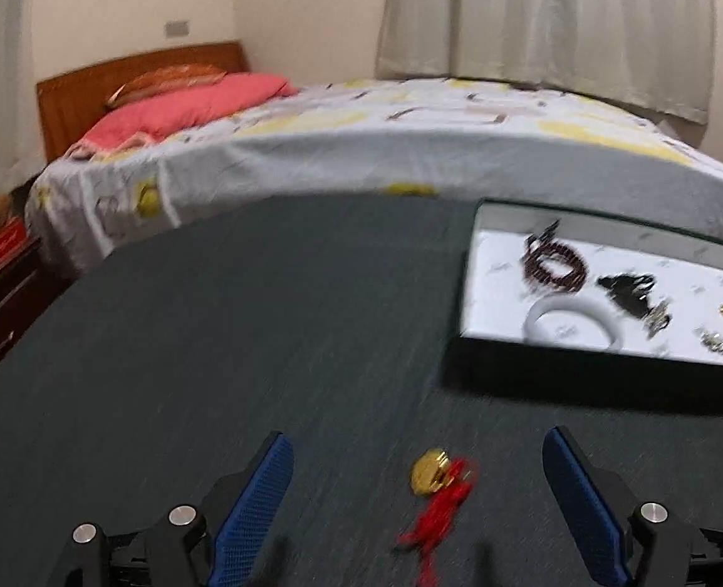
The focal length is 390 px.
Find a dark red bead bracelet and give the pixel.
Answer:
(555,265)

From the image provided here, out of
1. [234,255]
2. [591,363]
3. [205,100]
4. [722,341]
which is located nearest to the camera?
[591,363]

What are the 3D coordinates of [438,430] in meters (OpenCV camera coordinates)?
(0.039, 0.070, 0.186)

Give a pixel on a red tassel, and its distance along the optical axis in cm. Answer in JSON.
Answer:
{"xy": [437, 499], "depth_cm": 14.5}

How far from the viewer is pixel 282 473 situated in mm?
106

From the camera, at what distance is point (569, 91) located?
4.748 ft

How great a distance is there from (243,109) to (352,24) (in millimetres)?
927

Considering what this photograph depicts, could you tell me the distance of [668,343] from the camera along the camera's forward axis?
0.210 m

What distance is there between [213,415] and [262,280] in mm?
154

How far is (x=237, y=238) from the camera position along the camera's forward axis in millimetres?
437

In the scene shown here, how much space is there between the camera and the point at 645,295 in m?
0.237

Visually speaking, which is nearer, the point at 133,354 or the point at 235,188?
the point at 133,354

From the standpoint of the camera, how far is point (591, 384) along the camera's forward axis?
181 mm

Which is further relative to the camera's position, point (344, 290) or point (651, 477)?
point (344, 290)

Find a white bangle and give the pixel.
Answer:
(571, 321)

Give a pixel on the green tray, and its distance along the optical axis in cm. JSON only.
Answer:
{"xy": [633, 380], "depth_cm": 17.0}

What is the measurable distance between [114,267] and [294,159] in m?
0.329

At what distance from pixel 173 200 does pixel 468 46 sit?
1.513 m

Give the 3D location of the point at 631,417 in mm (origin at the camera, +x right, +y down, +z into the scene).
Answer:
(152, 68, 169)

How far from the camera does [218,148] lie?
2.122ft

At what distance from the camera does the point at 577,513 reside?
73mm
